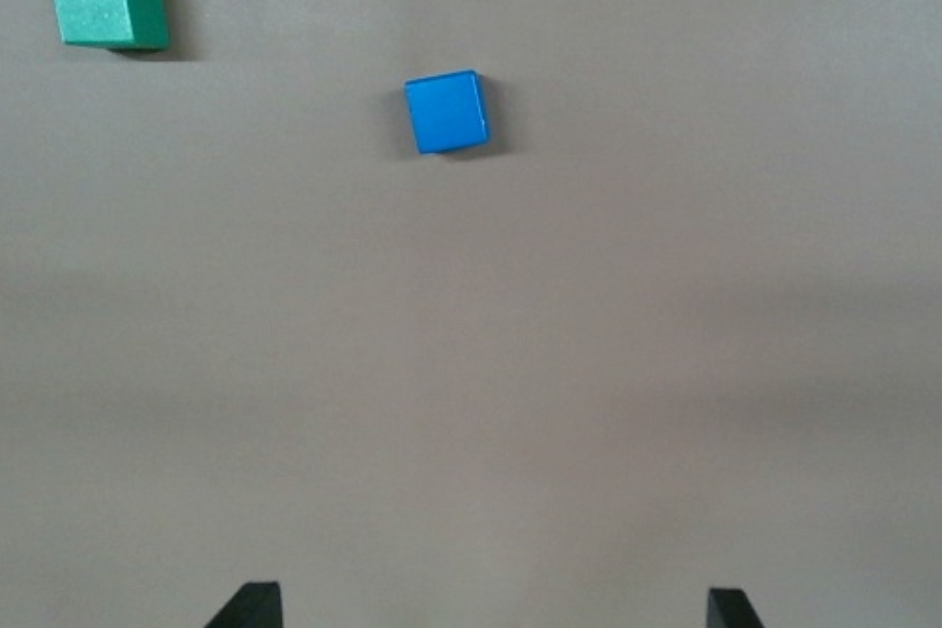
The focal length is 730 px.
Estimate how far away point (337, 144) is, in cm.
55.3
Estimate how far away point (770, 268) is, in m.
0.587
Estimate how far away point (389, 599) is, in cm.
67.8
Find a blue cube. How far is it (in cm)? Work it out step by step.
Pixel: (447, 113)
Opposite edges: (412, 118), (485, 105)
Span in the image = sqrt((485 - 412)^2 + (118 - 105)^2) = 74 px
True span: about 5.2 cm
Depth = focal length * true span / span in the image = 730 * 5.2 / 74 = 51.3 cm
